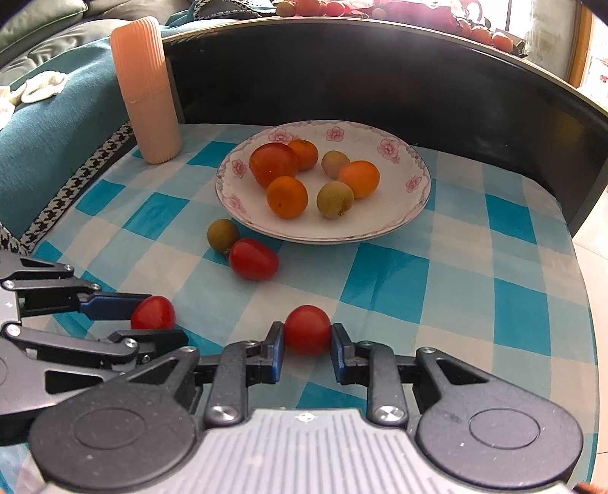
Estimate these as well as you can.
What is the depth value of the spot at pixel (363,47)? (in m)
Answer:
0.226 m.
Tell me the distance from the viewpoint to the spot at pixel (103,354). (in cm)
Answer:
9.8 cm.
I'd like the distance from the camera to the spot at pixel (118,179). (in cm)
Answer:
29.9 cm.
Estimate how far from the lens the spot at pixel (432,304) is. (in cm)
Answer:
18.1 cm.
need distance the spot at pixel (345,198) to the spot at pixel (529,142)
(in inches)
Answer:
9.7 in.
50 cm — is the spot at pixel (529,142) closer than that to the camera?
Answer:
Yep.
